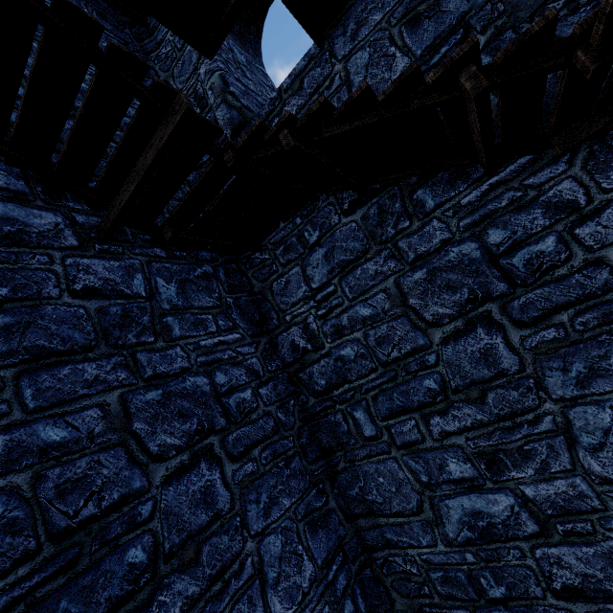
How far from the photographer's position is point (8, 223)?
3176 millimetres

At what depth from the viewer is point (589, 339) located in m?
3.06

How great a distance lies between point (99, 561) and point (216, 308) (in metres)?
3.06

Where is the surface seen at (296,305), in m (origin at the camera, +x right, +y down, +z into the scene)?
(-0.16, -0.02, 5.01)

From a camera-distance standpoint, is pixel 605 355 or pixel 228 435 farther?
pixel 228 435

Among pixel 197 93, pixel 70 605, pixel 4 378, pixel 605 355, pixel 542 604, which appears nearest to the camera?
pixel 70 605

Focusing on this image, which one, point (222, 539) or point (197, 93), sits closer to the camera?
point (222, 539)

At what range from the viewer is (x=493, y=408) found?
3.56 metres

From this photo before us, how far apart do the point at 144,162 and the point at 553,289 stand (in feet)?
14.7

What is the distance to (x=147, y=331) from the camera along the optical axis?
12.3 ft

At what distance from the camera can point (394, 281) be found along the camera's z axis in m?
4.11

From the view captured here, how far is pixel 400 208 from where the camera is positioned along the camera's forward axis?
4.00 meters

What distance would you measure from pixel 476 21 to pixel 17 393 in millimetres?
5916

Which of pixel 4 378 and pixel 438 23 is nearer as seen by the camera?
pixel 4 378

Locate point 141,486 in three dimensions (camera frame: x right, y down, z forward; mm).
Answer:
(-1579, 1717, 2930)

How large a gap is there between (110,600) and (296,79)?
643 centimetres

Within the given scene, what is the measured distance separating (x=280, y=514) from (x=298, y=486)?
483mm

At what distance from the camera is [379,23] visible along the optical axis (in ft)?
13.1

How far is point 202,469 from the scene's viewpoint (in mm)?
3422

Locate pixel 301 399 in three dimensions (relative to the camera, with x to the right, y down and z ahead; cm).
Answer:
(-8, 151, 495)

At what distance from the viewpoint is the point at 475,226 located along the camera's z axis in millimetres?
3549

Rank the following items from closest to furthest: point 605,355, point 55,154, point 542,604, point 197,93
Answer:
point 605,355 → point 542,604 → point 55,154 → point 197,93

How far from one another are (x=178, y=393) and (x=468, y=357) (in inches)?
137
